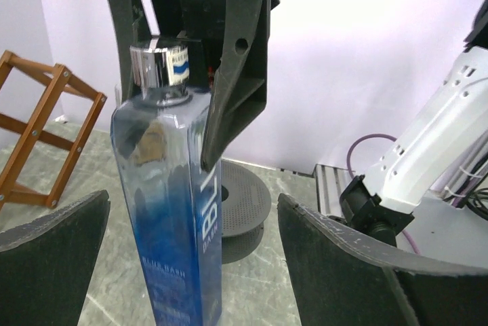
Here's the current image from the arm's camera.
Laterally, the grey spool at column 246, row 197 lies away from the gripper tips by 2.9 inches to the right.
Distance from the fingertips to the bottle at column 172, row 191: 2.0 inches.
Counting only the direction the gripper points, the grey spool at column 246, row 197 is ahead of the jaw tips by 7.5 inches.
